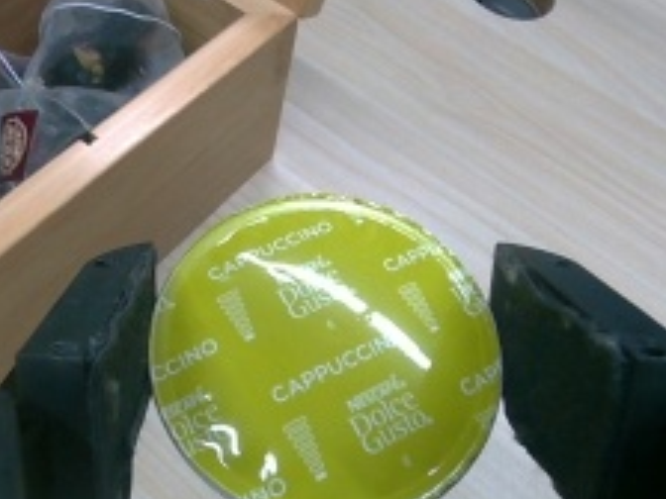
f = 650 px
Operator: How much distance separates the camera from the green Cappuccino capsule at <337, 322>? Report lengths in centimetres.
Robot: Maybe 8.5 cm.
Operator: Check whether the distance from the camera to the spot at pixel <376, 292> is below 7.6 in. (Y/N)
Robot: Y.
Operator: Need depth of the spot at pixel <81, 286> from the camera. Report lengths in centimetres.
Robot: 8.1 cm or so.
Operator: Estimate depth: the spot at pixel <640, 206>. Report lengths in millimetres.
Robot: Around 295 mm.
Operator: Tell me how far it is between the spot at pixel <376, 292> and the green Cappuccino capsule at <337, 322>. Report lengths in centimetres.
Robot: It's about 0.7 cm.
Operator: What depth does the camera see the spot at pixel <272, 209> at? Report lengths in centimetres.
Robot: 9.0 cm.
